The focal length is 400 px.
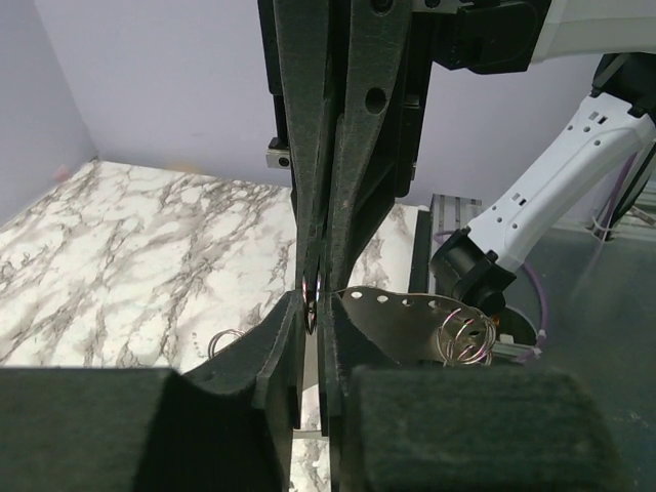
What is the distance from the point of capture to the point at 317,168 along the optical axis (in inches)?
6.09

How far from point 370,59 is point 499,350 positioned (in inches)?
18.96

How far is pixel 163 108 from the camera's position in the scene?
783 millimetres

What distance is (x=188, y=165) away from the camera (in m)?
0.86

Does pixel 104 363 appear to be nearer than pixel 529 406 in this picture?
No

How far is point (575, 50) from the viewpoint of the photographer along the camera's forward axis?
0.943ft

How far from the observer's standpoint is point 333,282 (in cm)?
15.6

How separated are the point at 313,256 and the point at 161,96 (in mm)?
755

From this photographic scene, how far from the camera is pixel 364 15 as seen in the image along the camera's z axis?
0.456 feet

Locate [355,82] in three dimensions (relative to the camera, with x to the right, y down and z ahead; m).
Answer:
(0.009, -0.062, 0.148)

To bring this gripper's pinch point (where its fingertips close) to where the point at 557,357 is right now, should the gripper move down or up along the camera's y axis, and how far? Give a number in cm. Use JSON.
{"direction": "down", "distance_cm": 12.1}

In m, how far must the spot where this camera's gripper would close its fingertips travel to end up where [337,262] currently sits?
0.02

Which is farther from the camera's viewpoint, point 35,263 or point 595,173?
point 35,263

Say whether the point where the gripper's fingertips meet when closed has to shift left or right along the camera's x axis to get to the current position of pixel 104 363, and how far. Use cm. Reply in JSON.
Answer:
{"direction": "left", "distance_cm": 28.2}

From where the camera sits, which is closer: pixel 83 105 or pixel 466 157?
pixel 466 157

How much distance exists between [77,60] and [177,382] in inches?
36.60

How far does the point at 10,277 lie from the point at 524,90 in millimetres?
849

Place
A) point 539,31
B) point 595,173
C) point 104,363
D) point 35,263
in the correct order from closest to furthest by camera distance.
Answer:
point 539,31
point 595,173
point 104,363
point 35,263

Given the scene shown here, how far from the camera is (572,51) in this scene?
0.941 ft

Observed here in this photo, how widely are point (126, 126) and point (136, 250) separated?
1.071 feet

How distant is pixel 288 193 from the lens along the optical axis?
0.79m

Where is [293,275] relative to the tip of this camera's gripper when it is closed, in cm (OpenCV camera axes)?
(-5.2, 1.9, 47.7)

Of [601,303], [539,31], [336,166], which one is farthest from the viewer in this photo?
[601,303]

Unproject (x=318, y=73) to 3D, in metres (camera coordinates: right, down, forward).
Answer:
(-0.005, -0.066, 0.149)

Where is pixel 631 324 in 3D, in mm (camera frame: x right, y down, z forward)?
(426, 104, 563)

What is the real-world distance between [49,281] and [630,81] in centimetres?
77.6

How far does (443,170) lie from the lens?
0.75m
